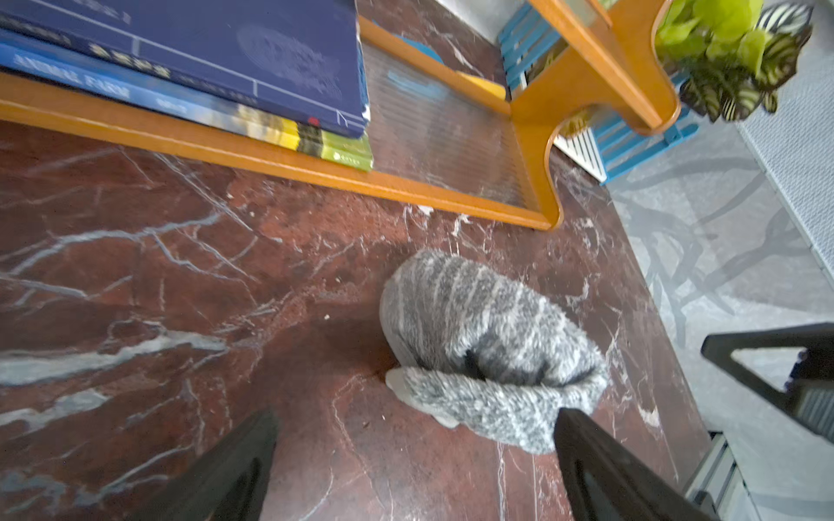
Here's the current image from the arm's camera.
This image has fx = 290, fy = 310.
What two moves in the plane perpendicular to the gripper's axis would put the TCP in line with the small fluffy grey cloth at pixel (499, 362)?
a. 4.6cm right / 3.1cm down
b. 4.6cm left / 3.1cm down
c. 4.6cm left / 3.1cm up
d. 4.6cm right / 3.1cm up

a

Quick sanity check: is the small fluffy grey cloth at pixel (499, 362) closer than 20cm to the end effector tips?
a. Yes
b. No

a

